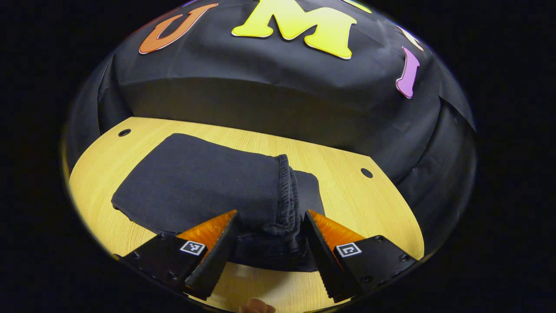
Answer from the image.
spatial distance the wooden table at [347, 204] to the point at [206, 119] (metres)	0.47
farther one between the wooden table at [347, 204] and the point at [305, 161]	point at [305, 161]
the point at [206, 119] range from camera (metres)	0.38
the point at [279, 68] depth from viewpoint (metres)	0.27
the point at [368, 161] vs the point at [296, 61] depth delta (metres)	0.18
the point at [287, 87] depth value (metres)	0.31
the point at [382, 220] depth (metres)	0.23
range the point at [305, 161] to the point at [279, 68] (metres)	0.28
